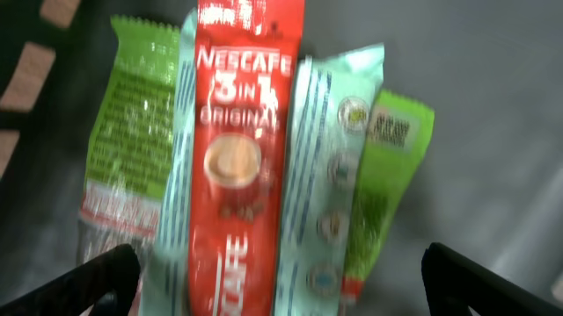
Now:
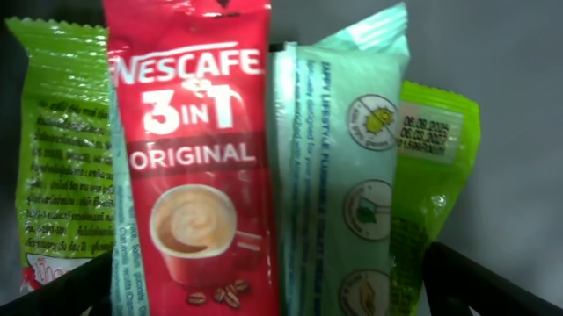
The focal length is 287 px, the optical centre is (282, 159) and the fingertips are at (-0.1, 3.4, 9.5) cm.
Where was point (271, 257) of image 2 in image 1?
[277, 193]
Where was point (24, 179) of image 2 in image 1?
[98, 124]
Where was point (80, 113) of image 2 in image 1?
[146, 85]
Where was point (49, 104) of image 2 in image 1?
[127, 75]
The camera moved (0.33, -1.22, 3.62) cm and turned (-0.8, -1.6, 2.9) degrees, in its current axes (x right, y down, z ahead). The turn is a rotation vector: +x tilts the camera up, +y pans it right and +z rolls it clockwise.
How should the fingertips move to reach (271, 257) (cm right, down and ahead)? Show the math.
Same point in image 1: (277, 193)
Lens distortion: small
Without the rotation = (277, 193) rotated by (0.8, 1.6, -2.9) degrees = (287, 189)
Shift in y = 189 - 257 = -68 px
Pixels from centre = 189 - 159 = 30 px
Depth = (focal length * move down - pixels from centre * move ahead) / shift = (287 * (-1.22) - 30 * 3.62) / (-68) = (-350.14 - 108.6) / (-68) = -458.74 / (-68) = 6.7 cm
Right of the camera = (x - centre x) * depth / focal length = (271 - 282) * 6.7 / 287 = -0.3 cm
Down from the camera = (y - centre y) * depth / focal length = (257 - 159) * 6.7 / 287 = 2.3 cm
From the fingertips = (right, down, depth) - fingertips = (-0.3, 2.3, 6.7) - (-0.1, 3.4, 9.5) = (-0.2, -1.1, -2.8) cm
Is that point where the fingertips would close? no
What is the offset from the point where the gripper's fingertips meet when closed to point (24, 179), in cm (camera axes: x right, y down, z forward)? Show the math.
Same point in image 1: (98, 124)
Lens distortion: small
Without the rotation = (98, 124) rotated by (0.8, 1.6, -2.9) degrees = (107, 130)
Shift in x = 107 - 24 = 83 px
Pixels from centre = 107 - 282 = -175 px
Depth = (focal length * move right - pixels from centre * move ahead) / shift = (287 * 0.33 - (-175) * 3.62) / 83 = (94.71 - (-633.5)) / 83 = 728.21 / 83 = 8.8 cm
Right of the camera = (x - centre x) * depth / focal length = (24 - 282) * 8.8 / 287 = -7.9 cm
Down from the camera = (y - centre y) * depth / focal length = (179 - 159) * 8.8 / 287 = 0.6 cm
From the fingertips = (right, down, depth) - fingertips = (-7.9, 0.6, 8.8) - (-0.1, 3.4, 9.5) = (-7.8, -2.8, -0.7) cm
Is that point where the fingertips would close? no
